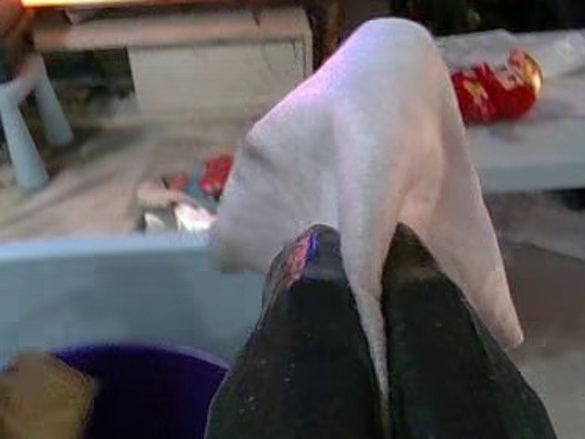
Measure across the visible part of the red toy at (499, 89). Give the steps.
Physical size ≈ 8.1 cm
Opposite edges: (491, 66), (510, 118)
Size in the image = √((510 - 491)² + (118 - 66)²) = 55 px
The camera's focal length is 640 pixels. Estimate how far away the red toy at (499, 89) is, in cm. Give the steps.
Depth = focal length × physical size / size in the image = 640 × 8.1 / 55 = 94.3 cm
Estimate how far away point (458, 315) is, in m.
0.066
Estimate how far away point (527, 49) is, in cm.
117.3
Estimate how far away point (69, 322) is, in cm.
47.4
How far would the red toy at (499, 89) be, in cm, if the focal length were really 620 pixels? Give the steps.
Depth = focal length × physical size / size in the image = 620 × 8.1 / 55 = 91.3 cm
